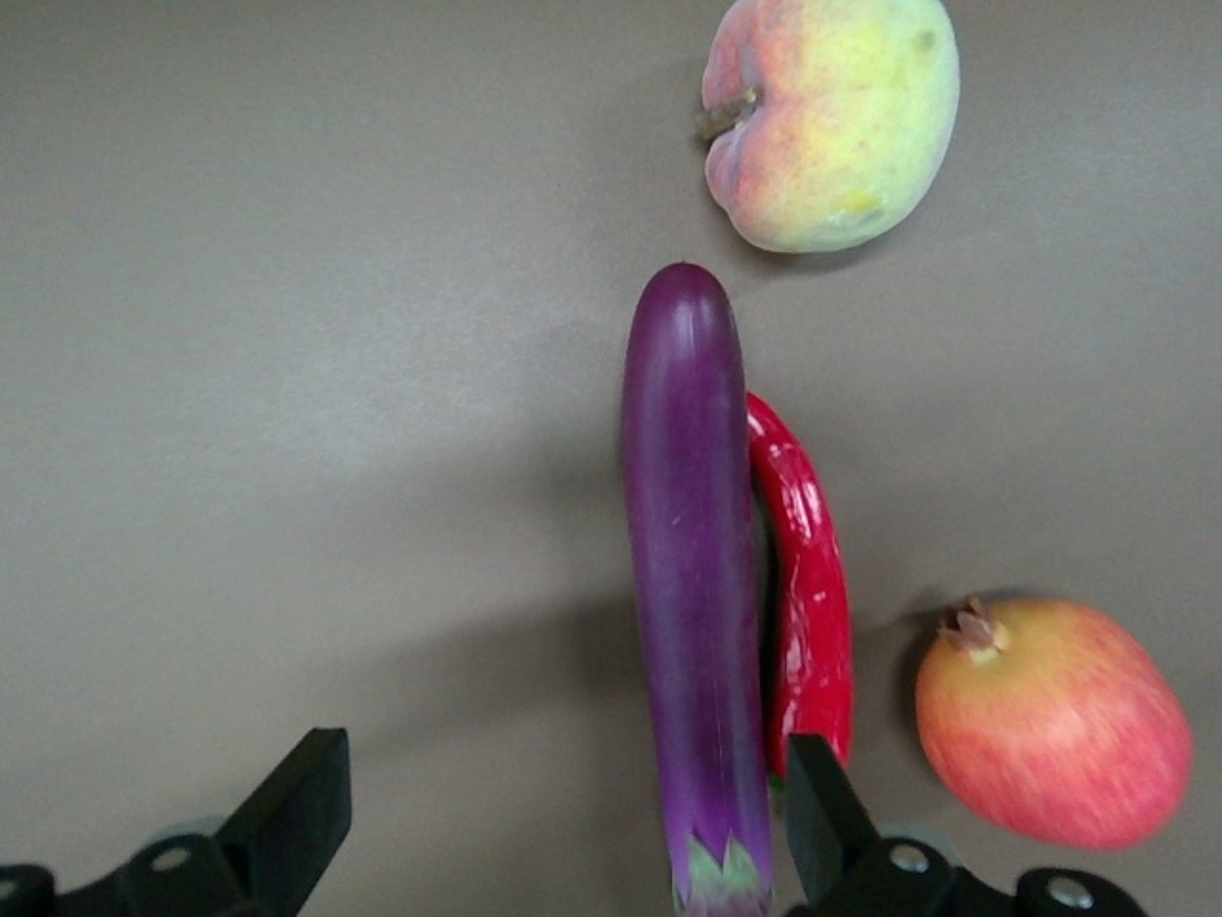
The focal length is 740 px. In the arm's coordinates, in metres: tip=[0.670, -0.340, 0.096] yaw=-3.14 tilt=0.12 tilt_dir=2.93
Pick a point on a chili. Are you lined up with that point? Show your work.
Chili: pixel (806, 593)
Spot straight below the gripper: (556, 608)
Gap right in the picture ≈ 0.084 m
Gap up in the picture ≈ 0.009 m
Picture right, in the arm's axes = (cos(yaw), sin(yaw)) = (cos(-3.14), sin(-3.14)) = (-1.000, -0.002)
Picture up, in the arm's axes = (-sin(yaw), cos(yaw)) = (0.002, -1.000)
Move = gap right × picture right + gap up × picture up = 0.084 × (-1.000, -0.002) + 0.009 × (0.002, -1.000) = (-0.084, -0.009) m
Target = tip + move = (0.670, -0.340) + (-0.084, -0.009) = (0.586, -0.349) m
Distance to move = √((-0.084)² + (-0.009)²) = 0.084 m
Lined up (within 0.02 m)? 0.084 ≥ 0.02, so no
